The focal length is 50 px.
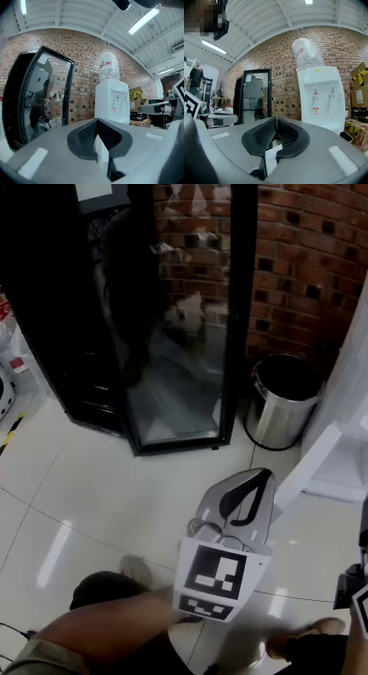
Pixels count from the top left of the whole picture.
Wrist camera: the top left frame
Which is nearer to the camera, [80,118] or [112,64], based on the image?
[112,64]

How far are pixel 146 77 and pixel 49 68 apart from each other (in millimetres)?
3537

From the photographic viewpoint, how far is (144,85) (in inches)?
63.96

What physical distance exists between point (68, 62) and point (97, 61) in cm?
67.6

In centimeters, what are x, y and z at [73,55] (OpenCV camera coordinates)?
(-34.4, -63.7, 83.8)

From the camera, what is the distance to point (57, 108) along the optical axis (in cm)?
40.7

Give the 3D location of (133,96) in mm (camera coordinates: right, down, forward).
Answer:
(783, 88, 856)

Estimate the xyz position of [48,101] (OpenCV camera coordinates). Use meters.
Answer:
(-0.353, 0.073, 0.375)

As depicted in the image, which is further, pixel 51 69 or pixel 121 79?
pixel 121 79

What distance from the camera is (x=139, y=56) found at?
1948 millimetres

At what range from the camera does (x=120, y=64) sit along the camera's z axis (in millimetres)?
1242

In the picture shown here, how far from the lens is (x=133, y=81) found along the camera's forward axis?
131.4cm

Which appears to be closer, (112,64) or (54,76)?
(54,76)

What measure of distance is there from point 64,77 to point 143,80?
2746 millimetres

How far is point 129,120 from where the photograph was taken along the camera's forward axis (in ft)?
2.531

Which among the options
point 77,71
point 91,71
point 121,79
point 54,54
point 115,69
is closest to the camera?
point 54,54

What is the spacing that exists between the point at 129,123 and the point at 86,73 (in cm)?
109.2

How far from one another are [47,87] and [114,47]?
6.615 ft

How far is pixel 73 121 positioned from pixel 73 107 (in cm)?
18.1

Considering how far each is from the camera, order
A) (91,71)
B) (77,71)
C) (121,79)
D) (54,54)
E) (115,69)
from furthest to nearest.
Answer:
1. (121,79)
2. (91,71)
3. (77,71)
4. (115,69)
5. (54,54)

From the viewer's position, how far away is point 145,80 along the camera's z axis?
71.66 inches

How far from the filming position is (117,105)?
0.469 meters

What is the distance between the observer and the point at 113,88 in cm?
44.9
